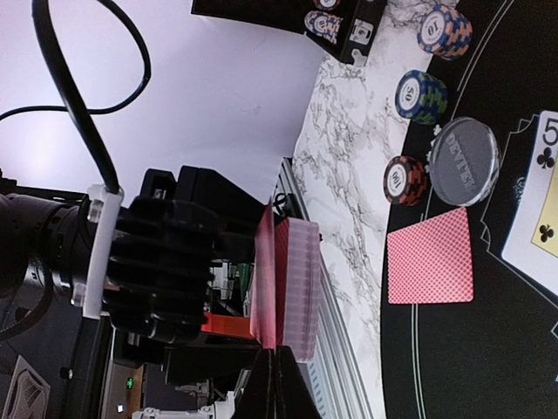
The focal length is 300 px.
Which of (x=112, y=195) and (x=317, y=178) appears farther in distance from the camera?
(x=317, y=178)

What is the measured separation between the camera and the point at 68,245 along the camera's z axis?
13.0 centimetres

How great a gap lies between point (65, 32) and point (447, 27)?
0.633 meters

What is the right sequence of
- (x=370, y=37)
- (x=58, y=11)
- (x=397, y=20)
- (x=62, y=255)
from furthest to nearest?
(x=58, y=11)
(x=370, y=37)
(x=397, y=20)
(x=62, y=255)

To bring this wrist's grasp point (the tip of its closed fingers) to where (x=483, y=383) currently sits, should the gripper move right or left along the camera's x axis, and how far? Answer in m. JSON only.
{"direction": "right", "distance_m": 0.128}

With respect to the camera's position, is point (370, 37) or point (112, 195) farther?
point (370, 37)

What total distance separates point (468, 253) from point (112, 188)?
19.8cm

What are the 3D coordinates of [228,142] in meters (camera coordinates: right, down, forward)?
(-0.093, -0.140, 0.639)

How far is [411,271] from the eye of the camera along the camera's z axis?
0.221 meters

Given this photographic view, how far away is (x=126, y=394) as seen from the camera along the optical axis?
169.66 inches

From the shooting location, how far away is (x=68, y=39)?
43.8 cm

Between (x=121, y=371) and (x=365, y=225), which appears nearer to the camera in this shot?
(x=365, y=225)

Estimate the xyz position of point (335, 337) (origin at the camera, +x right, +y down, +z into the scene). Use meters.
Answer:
(0.077, 0.157, 0.337)

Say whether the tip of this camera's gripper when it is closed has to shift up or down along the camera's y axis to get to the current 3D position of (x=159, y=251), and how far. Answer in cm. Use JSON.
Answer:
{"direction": "up", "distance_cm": 4.2}

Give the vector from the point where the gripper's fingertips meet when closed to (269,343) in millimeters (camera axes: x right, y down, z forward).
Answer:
(-2, 10, 34)

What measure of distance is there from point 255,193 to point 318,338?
0.425 metres

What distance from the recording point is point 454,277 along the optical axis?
0.175 meters

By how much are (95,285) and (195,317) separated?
31mm

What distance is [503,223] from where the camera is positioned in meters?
0.141

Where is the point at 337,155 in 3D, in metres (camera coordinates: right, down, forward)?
(0.088, -0.069, 0.393)

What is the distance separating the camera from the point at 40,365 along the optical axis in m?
2.642

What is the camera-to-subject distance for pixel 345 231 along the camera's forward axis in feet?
1.149

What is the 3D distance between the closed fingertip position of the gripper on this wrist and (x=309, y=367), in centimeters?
35.5

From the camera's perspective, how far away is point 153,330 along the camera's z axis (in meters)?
0.062

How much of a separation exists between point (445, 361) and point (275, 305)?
0.468 feet

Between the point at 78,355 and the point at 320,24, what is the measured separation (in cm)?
500.6

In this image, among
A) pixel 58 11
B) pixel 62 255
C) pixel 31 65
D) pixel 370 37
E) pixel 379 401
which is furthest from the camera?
pixel 31 65
